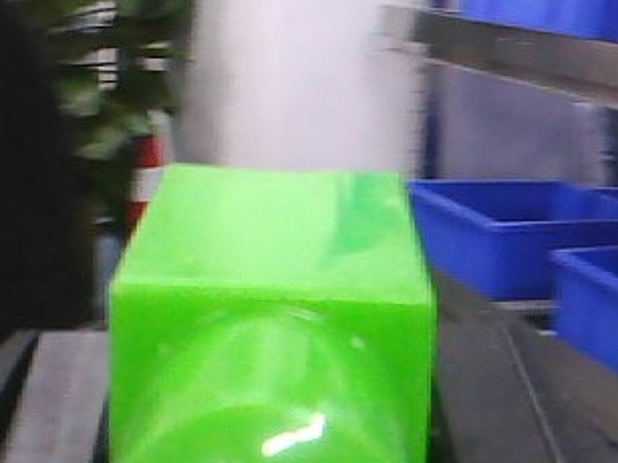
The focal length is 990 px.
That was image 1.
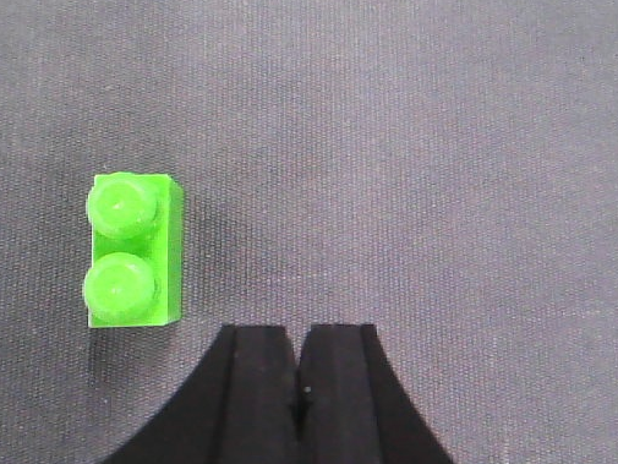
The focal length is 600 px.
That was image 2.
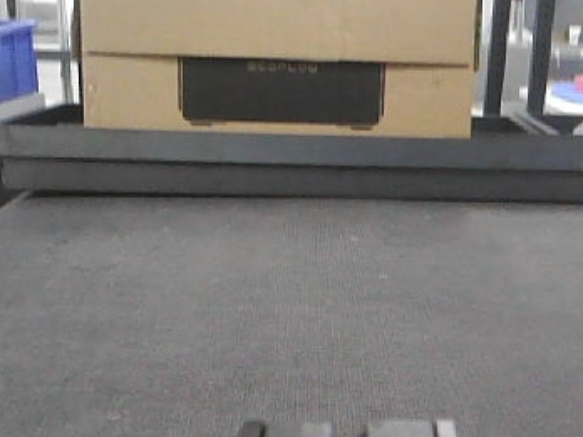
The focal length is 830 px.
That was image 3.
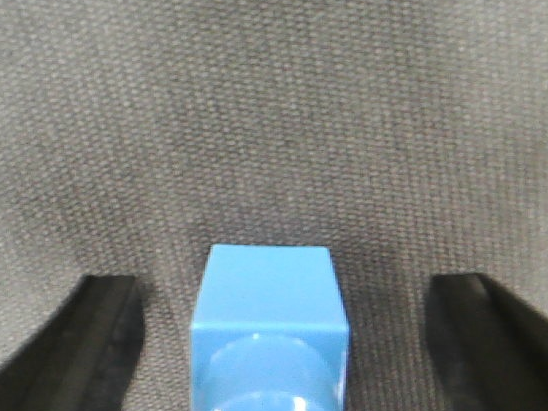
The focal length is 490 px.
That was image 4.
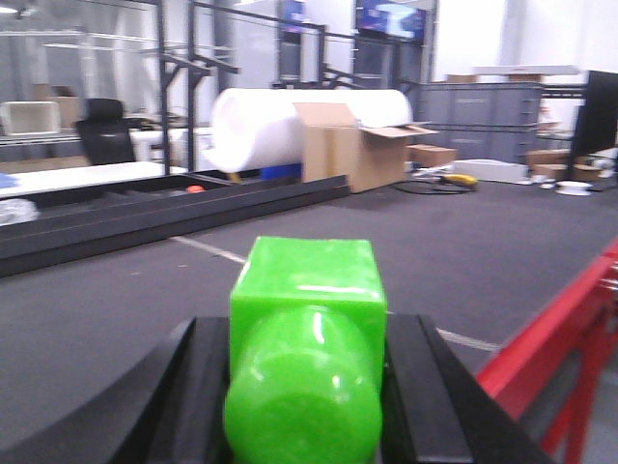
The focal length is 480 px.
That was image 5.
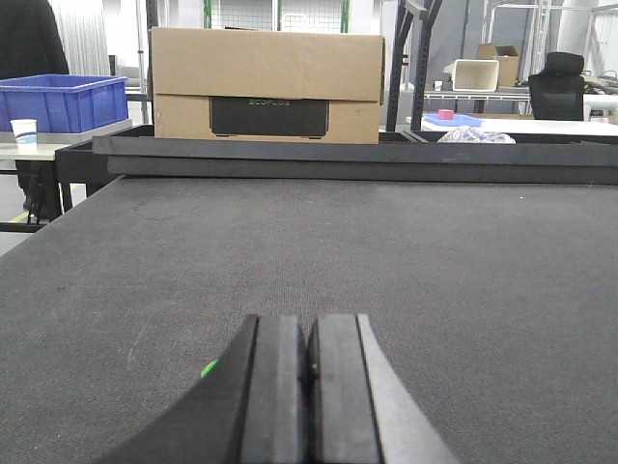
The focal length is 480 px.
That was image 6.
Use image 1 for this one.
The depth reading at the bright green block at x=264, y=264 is 0.3 feet.
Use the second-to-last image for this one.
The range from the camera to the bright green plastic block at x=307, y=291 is 0.3 feet.
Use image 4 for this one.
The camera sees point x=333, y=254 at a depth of 0.4 feet.
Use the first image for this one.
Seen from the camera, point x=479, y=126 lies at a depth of 7.9 feet.
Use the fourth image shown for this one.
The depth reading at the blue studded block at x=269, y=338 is 0.3 feet.
